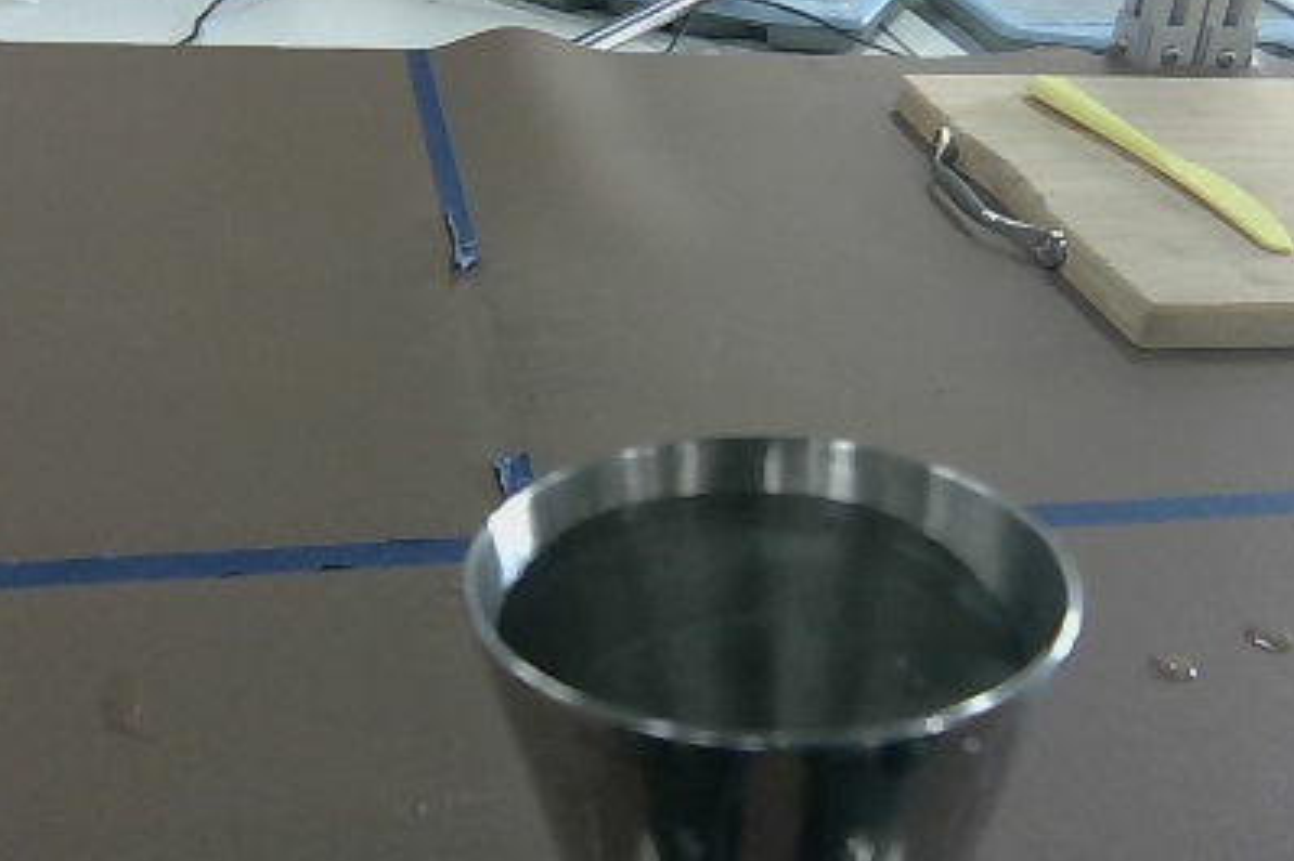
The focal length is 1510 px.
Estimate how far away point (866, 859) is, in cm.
16.2
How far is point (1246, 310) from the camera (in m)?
0.495
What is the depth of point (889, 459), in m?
0.200
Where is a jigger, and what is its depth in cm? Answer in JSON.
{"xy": [837, 765], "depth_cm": 15.6}
